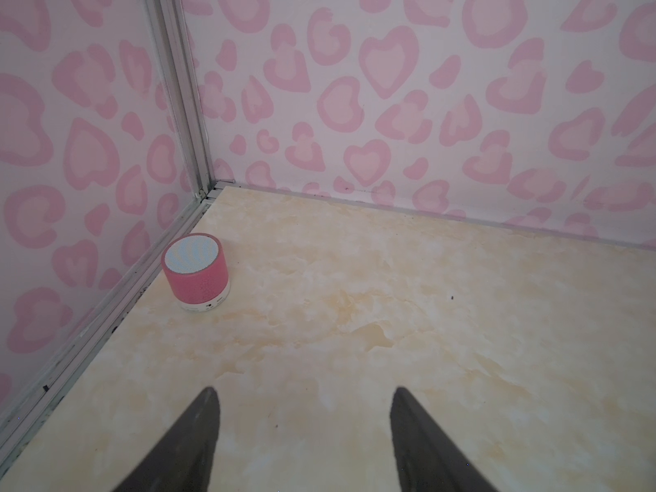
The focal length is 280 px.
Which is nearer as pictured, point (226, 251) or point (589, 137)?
point (226, 251)

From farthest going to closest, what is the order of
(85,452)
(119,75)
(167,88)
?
(167,88)
(119,75)
(85,452)

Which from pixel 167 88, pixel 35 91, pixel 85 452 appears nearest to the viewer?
pixel 85 452

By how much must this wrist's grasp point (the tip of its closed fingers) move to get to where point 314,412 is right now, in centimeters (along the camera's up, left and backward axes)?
(-8.3, 0.3, -14.3)

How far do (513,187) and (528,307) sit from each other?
18.9 centimetres

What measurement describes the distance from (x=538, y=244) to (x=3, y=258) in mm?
631

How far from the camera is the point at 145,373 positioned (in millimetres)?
240

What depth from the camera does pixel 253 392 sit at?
0.791 ft

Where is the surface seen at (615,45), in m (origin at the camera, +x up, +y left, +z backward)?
(0.207, -0.315, -0.337)

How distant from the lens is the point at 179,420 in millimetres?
74

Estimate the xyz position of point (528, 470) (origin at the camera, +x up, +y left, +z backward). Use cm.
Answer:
(-16.1, -15.3, -22.7)

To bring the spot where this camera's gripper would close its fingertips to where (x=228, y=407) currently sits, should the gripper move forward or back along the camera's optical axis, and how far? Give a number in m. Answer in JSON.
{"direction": "forward", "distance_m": 0.137}

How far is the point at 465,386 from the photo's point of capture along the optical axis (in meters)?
0.267

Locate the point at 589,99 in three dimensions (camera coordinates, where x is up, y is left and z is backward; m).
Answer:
(0.167, -0.317, -0.369)

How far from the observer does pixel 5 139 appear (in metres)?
0.214

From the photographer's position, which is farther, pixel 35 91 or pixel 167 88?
pixel 167 88

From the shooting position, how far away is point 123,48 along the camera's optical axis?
0.311 m

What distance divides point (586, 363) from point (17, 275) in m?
0.564

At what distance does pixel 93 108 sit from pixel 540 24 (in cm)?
51.1

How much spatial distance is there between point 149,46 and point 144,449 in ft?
1.430

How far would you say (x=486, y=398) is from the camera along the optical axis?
262 mm

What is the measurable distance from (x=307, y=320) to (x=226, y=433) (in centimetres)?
12.1

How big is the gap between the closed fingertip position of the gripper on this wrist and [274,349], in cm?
18.9

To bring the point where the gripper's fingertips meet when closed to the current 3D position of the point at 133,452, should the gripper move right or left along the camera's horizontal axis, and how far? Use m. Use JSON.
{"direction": "left", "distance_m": 0.142}

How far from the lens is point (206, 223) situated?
0.396 meters

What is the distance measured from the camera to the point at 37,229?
0.817ft
